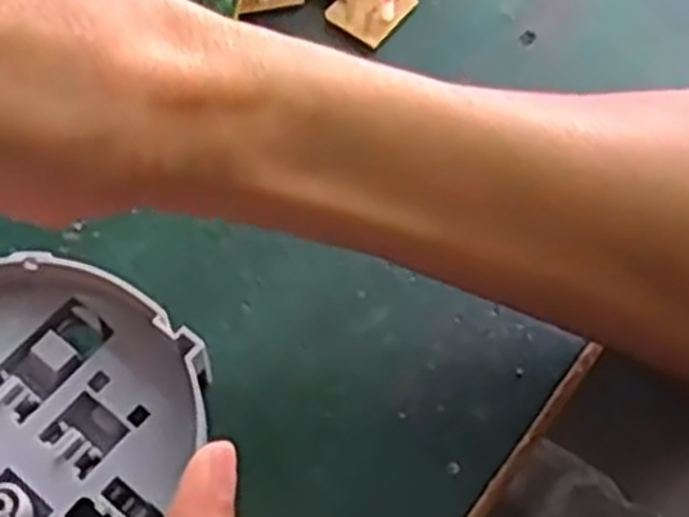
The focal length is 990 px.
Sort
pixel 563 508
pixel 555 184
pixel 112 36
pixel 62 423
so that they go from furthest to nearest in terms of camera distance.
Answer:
pixel 563 508, pixel 62 423, pixel 555 184, pixel 112 36

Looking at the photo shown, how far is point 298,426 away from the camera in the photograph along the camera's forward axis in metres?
0.297

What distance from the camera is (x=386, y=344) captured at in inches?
12.14

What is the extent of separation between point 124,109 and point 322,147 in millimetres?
45

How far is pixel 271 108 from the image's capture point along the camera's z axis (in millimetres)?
189

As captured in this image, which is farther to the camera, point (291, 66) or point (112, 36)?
point (291, 66)

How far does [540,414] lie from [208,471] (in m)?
0.106

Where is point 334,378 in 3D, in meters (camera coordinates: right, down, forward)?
(-0.003, 0.037, 0.303)

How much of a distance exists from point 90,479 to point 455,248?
12.0 centimetres

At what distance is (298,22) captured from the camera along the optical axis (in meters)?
0.373

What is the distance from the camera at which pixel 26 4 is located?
0.155 meters

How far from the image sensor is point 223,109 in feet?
0.603

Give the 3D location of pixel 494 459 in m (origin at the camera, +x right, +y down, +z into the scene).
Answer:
(0.044, 0.059, 0.292)

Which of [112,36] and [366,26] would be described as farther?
[366,26]

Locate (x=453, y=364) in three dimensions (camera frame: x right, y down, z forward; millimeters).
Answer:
(34, 33, 307)

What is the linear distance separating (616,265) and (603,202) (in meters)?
0.019

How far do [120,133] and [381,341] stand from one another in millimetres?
153

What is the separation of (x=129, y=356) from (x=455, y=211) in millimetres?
116

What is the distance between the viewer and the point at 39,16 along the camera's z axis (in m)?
0.156

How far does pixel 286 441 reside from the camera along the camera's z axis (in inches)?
11.61

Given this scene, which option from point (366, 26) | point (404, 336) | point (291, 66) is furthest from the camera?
point (366, 26)

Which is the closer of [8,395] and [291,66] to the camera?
[291,66]

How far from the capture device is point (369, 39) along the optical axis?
36.4 cm
